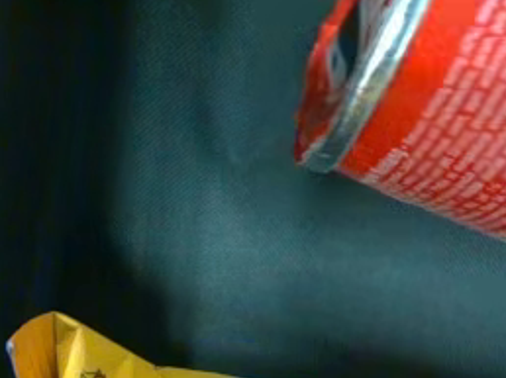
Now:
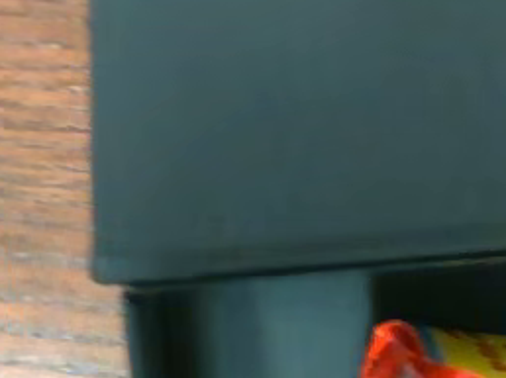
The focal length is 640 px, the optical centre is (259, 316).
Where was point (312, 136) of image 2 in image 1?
out of view
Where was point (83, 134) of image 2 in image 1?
out of view
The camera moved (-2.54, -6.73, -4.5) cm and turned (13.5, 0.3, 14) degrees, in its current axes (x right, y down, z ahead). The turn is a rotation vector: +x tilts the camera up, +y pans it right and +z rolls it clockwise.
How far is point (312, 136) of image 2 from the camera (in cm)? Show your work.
Same point in image 1: out of view, so can't triangulate
Depth ≈ 12.7 cm
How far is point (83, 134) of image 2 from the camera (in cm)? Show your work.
Same point in image 1: out of view, so can't triangulate
Depth ≈ 18.9 cm
